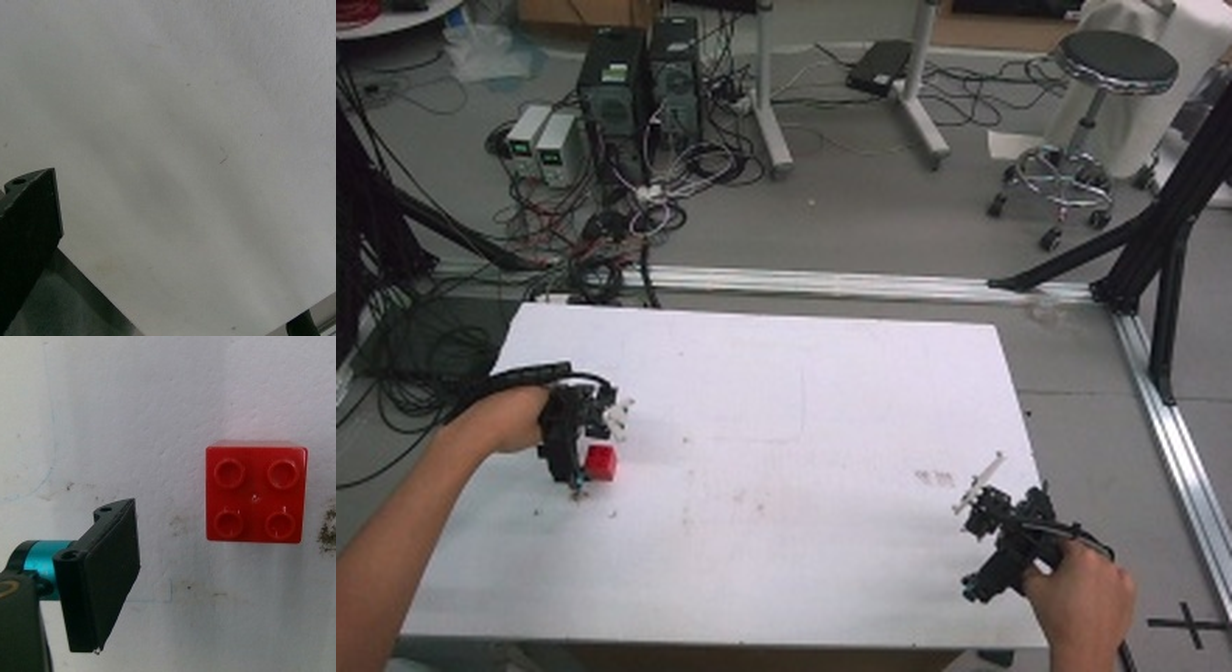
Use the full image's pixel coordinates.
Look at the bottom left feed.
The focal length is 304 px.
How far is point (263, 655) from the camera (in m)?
0.153
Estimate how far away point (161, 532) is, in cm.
14.1
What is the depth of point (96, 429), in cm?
13.3
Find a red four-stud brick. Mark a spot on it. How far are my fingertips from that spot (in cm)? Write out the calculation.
Where the fingertips would meet: at (240, 521), depth ≈ 11.2 cm
Red four-stud brick: at (256, 492), depth ≈ 9.2 cm
Forward = object depth − fingertip depth = 9.2 − 11.2 = -2.0 cm
Right of the fingertips ≈ 0.3 cm
Down from the fingertips ≈ -1.0 cm
Straight-line distance = √(forward² + right² + down²) = √((-2.0)² + 0.3² + (-1.0)²) = 2.3 cm
